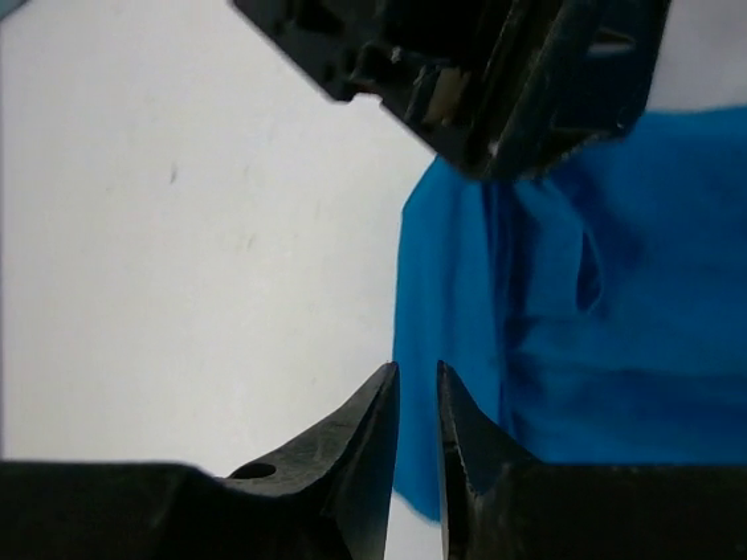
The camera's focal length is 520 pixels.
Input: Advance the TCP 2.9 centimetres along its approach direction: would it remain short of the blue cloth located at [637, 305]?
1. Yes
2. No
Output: 1
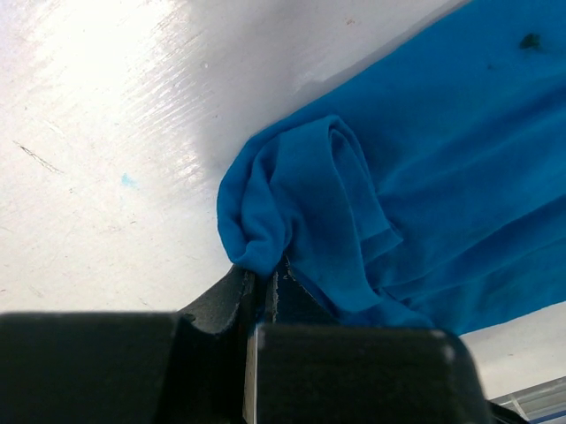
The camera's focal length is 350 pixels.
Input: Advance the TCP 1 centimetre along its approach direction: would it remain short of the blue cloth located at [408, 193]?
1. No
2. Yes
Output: 2
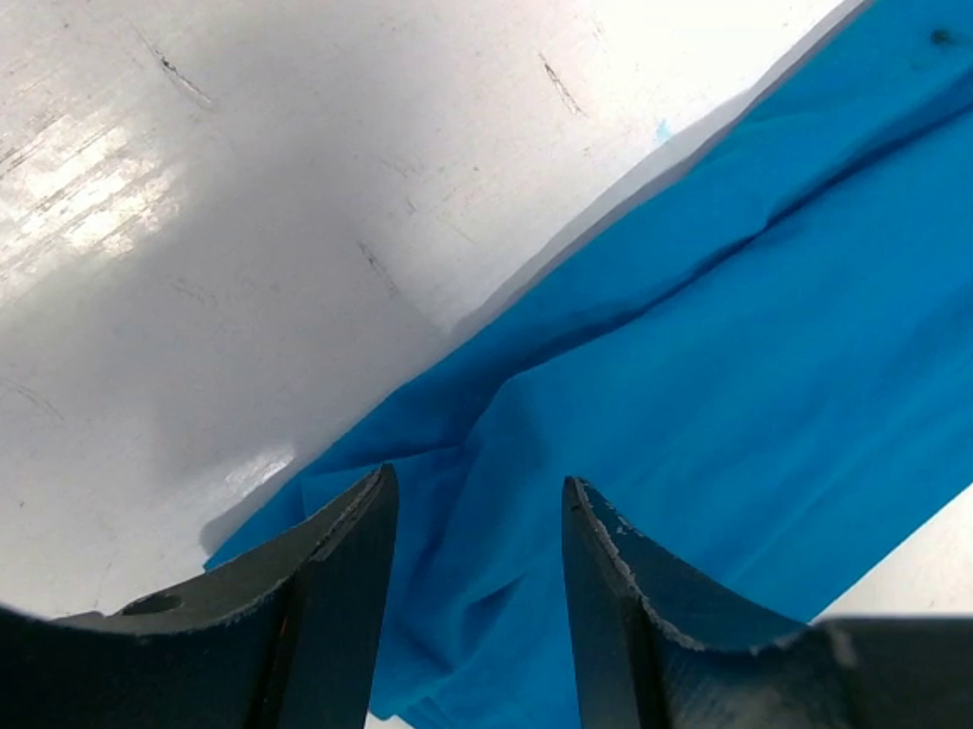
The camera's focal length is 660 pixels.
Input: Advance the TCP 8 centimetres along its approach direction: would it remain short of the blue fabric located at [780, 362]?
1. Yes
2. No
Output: 2
